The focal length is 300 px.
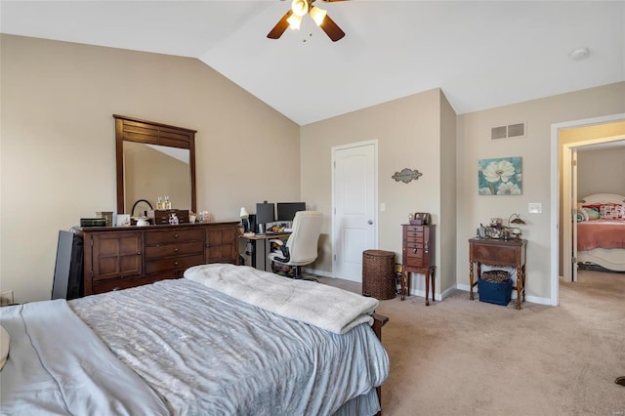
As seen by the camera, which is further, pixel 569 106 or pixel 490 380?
pixel 569 106

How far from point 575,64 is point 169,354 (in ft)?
14.2

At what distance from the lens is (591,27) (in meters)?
2.66

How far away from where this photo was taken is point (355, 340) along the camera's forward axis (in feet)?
4.72

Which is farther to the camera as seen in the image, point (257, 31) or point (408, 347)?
point (257, 31)

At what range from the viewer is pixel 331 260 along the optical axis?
498 cm

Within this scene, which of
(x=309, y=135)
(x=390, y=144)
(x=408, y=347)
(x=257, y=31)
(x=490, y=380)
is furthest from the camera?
(x=309, y=135)

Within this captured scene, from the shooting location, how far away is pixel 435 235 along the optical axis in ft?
12.5

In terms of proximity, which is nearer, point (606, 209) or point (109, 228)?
point (109, 228)

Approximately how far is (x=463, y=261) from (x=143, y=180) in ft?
14.3

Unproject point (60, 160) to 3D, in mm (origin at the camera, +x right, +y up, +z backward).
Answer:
(-2566, 481, -3008)

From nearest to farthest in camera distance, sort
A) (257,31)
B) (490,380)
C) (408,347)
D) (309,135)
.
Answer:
(490,380), (408,347), (257,31), (309,135)

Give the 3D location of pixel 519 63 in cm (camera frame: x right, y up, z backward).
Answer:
(220, 154, -315)

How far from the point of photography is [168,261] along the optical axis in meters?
3.31

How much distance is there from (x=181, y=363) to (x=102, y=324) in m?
0.63

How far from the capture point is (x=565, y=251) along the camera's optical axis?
450 centimetres

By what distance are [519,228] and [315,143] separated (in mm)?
3236

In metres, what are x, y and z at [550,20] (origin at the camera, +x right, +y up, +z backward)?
(2.11, 1.67, -2.63)

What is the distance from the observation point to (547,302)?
3.57 metres

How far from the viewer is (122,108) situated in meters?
3.40

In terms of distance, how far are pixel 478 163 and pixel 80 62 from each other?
4.90 m

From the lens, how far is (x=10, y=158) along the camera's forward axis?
2.74m

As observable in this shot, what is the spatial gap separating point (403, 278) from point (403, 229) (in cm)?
63
